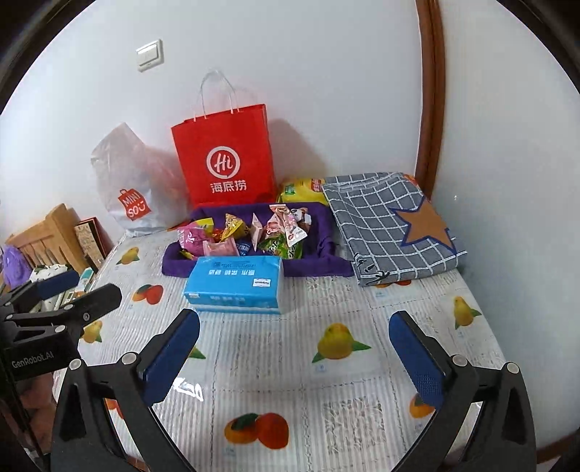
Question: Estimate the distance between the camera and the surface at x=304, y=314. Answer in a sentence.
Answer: The distance from the camera to the surface at x=304, y=314 is 34.8 centimeters.

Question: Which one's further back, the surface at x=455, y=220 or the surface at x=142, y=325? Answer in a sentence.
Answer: Out of the surface at x=455, y=220 and the surface at x=142, y=325, the one further from the camera is the surface at x=455, y=220.

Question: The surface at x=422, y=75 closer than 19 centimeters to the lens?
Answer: no

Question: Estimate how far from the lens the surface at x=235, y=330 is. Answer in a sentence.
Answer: The surface at x=235, y=330 has a depth from the camera of 32.9 centimeters.

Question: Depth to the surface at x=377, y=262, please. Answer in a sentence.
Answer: From where the picture was taken, the surface at x=377, y=262 is about 37.3 centimeters away.

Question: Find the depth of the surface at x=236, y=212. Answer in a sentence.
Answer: The estimated depth of the surface at x=236, y=212 from the camera is 55.7 centimeters.

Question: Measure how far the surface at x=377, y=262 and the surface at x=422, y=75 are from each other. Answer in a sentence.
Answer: The segment joining the surface at x=377, y=262 and the surface at x=422, y=75 has a length of 58.0 centimeters.

